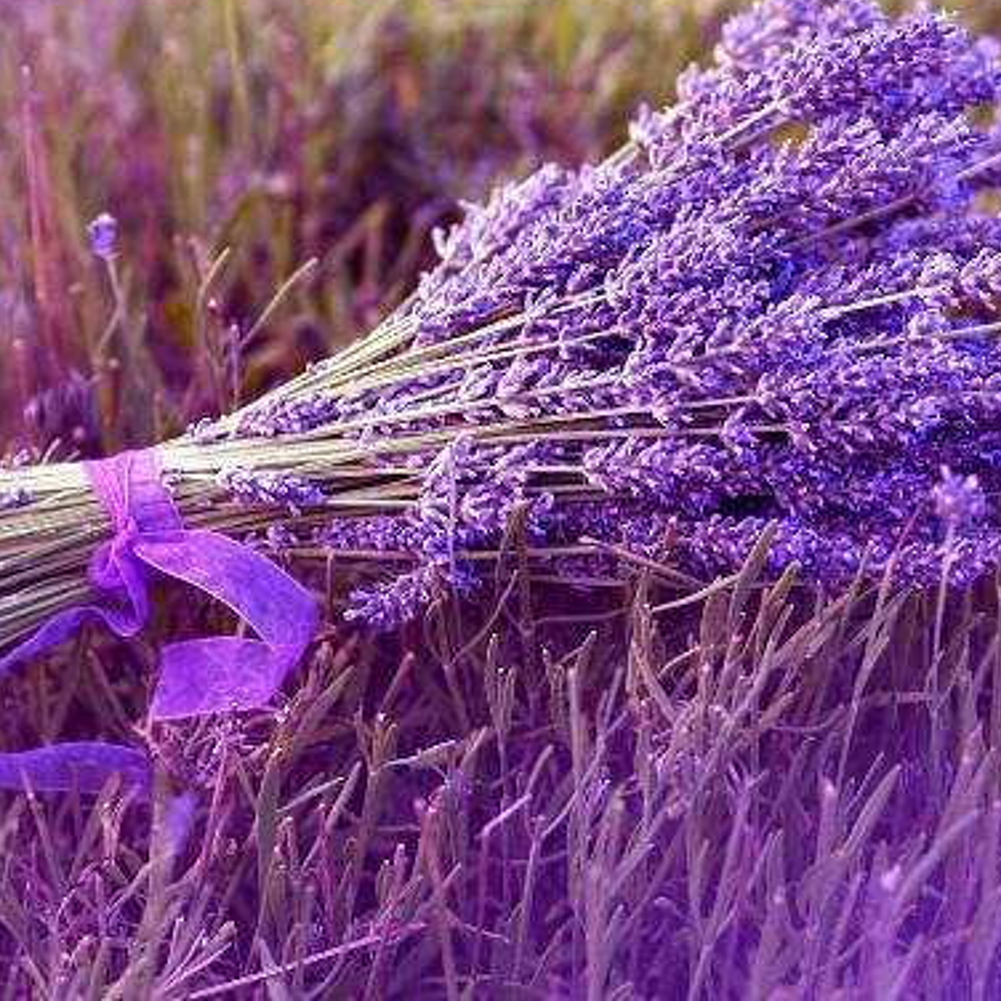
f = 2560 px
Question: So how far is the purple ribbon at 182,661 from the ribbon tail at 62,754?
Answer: 5 centimetres

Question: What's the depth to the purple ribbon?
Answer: 83 centimetres

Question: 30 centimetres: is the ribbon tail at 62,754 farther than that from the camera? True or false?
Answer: true

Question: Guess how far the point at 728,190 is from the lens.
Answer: 85 centimetres

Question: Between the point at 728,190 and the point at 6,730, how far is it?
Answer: 31 centimetres

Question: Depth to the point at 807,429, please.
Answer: 79 centimetres

